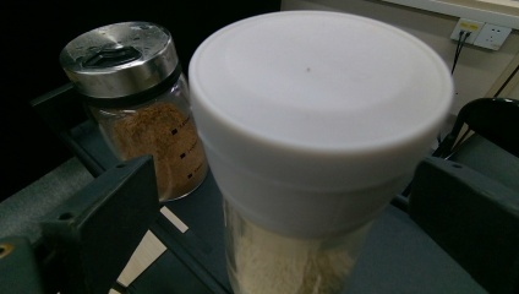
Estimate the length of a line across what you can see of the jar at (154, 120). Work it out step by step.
True size ≈ 12.4 cm
Edges: (103, 27), (192, 190)
Size in the image = √((192 − 103)² + (190 − 27)²) = 186 px
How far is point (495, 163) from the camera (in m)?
0.84
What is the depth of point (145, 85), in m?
0.14
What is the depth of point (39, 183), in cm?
138.0
